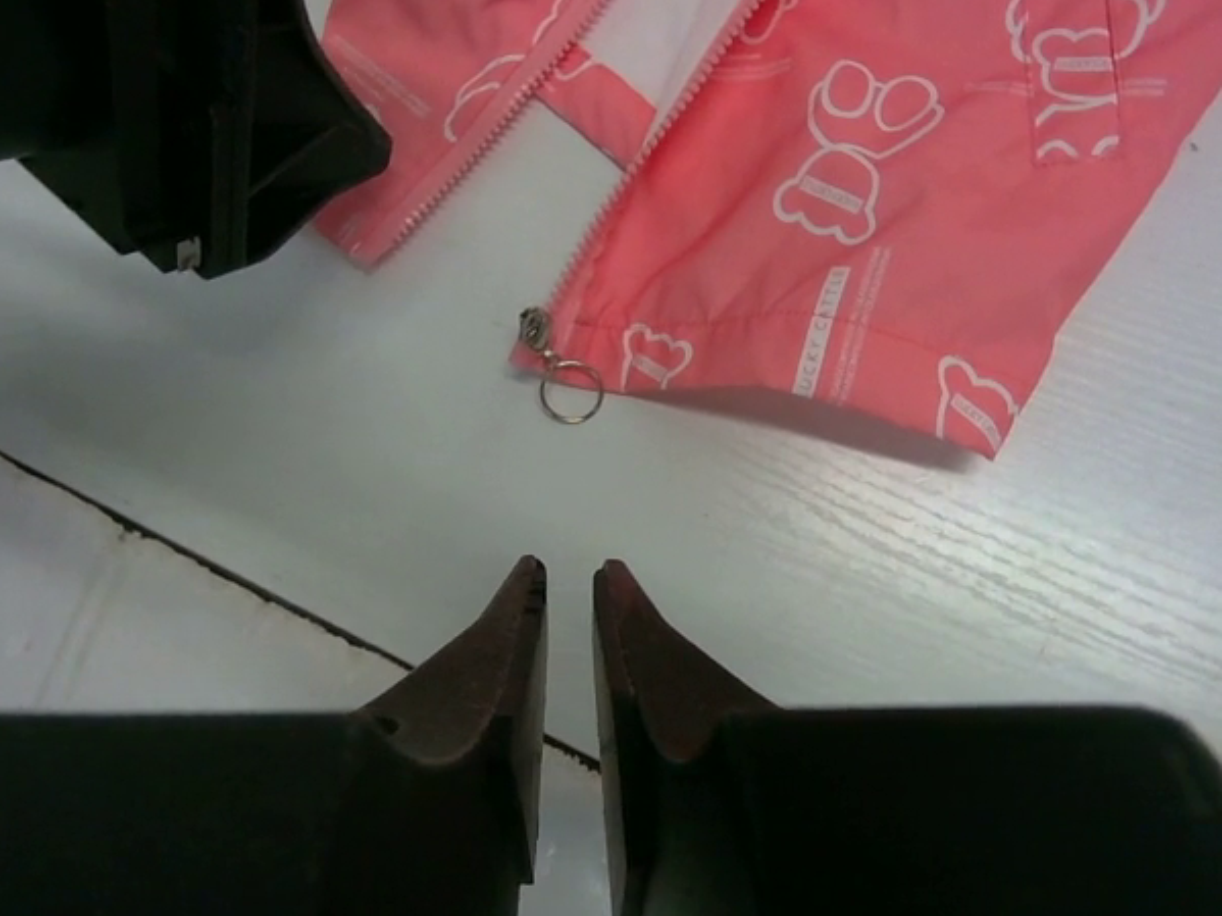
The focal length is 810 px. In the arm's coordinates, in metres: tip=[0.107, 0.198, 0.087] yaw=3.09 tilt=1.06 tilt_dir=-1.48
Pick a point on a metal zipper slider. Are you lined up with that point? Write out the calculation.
Metal zipper slider: pixel (535, 321)
Where the gripper would land if lowered vertically: (653, 593)
Offset right in the picture ≈ -0.030 m
Offset up in the picture ≈ 0.082 m
Picture right, in the arm's axes = (cos(yaw), sin(yaw)) = (cos(3.09), sin(3.09)) = (-0.999, 0.052)
Picture up, in the arm's axes = (-sin(yaw), cos(yaw)) = (-0.052, -0.999)
Move = offset right × picture right + offset up × picture up = -0.030 × (-0.999, 0.052) + 0.082 × (-0.052, -0.999) = (0.026, -0.083) m
Target = tip + move = (0.107, 0.198) + (0.026, -0.083) = (0.133, 0.115) m
Distance to move = √(0.026² + (-0.083)²) = 0.087 m
Lined up (within 0.02 m)? 0.087 ≥ 0.02, so no
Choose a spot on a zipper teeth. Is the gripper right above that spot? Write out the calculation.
Zipper teeth: pixel (531, 86)
Where the gripper would land if lowered vertically: (653, 593)
Offset right in the picture ≈ -0.035 m
Offset up in the picture ≈ 0.171 m
Picture right, in the arm's axes = (cos(yaw), sin(yaw)) = (cos(3.09), sin(3.09)) = (-0.999, 0.052)
Picture up, in the arm's axes = (-sin(yaw), cos(yaw)) = (-0.052, -0.999)
Move = offset right × picture right + offset up × picture up = -0.035 × (-0.999, 0.052) + 0.171 × (-0.052, -0.999) = (0.026, -0.173) m
Target = tip + move = (0.107, 0.198) + (0.026, -0.173) = (0.133, 0.025) m
Distance to move = √(0.026² + (-0.173)²) = 0.175 m
Lined up (within 0.02 m)? 0.175 ≥ 0.02, so no
